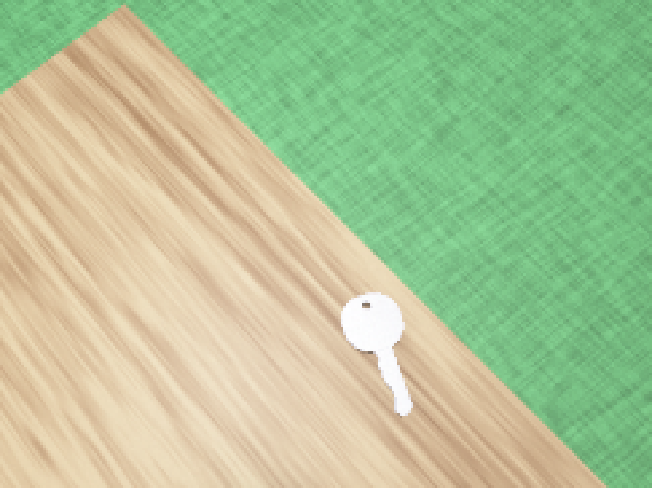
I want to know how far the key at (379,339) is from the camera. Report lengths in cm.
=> Approximately 32.8 cm
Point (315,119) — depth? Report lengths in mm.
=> Approximately 374 mm
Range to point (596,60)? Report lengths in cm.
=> Approximately 38.9 cm
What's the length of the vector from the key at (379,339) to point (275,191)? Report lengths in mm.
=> Approximately 86 mm
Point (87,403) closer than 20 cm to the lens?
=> No
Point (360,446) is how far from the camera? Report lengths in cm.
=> Approximately 31.4 cm
